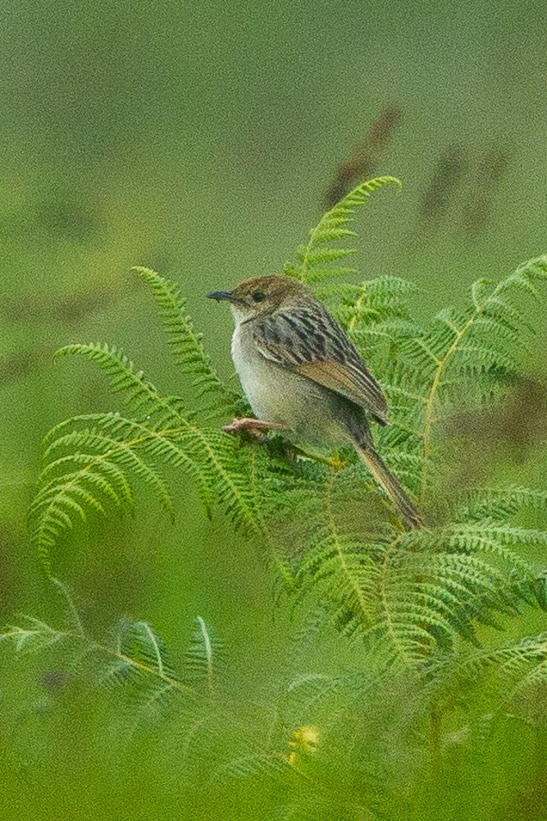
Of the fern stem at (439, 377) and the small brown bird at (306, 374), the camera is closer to the fern stem.
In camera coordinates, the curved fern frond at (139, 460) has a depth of 714 mm.
